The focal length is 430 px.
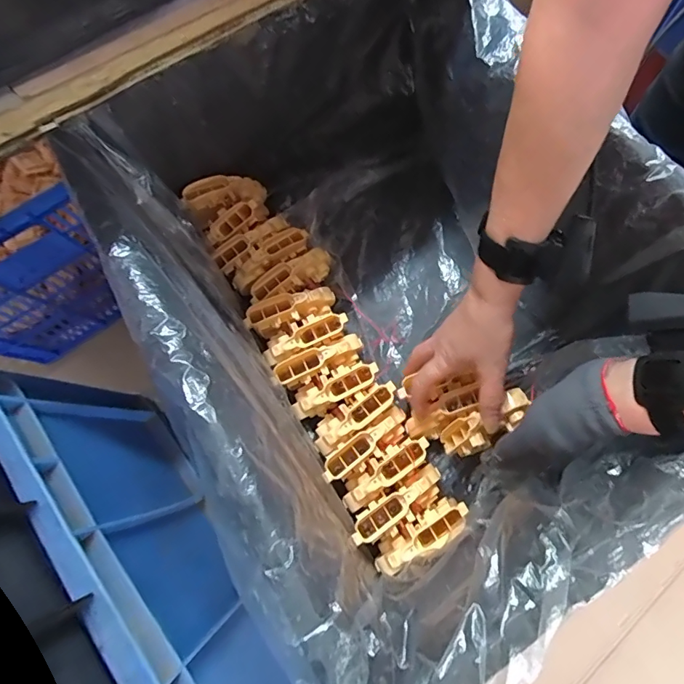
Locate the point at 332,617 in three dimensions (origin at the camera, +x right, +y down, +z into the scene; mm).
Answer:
(-2, 160, 278)

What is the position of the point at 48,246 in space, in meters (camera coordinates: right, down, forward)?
(-0.529, -0.185, 0.858)

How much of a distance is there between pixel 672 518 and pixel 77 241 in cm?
100.1

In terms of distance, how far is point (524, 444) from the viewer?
1.117 ft

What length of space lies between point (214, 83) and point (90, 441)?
361 mm

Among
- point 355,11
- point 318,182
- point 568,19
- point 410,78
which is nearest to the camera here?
point 568,19

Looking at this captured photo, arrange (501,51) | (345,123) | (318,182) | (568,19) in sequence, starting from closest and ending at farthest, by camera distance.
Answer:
1. (568,19)
2. (501,51)
3. (345,123)
4. (318,182)

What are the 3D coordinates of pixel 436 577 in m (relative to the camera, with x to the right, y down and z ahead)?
(0.075, 0.174, 0.338)

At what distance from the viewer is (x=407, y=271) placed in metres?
0.55

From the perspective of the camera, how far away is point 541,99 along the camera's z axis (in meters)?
0.24

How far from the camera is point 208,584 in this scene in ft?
1.52

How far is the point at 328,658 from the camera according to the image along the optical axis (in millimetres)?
266

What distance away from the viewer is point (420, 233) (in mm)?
568

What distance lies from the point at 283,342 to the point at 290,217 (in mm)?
190

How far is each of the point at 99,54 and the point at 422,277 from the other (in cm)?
38.4

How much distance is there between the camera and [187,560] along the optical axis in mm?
462

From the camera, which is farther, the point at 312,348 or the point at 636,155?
the point at 312,348

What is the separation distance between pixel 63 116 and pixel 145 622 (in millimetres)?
351

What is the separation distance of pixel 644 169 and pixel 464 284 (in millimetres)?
231

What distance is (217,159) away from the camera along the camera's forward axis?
51.2 cm

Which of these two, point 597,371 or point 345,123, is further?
point 345,123

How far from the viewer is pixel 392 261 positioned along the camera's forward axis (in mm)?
561
